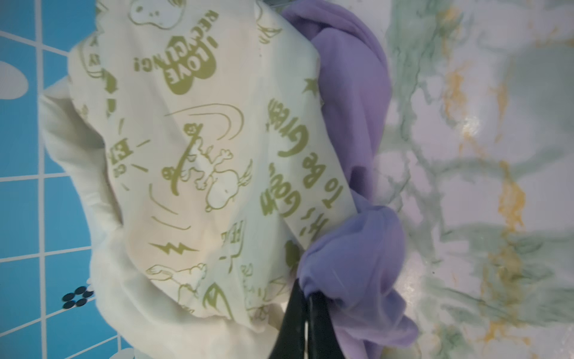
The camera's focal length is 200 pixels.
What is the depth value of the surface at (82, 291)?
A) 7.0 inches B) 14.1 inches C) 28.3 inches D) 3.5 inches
B)
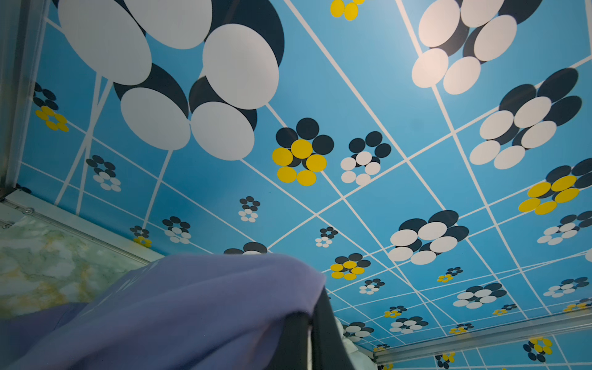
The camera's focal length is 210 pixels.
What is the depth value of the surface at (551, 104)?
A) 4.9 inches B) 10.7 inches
B)
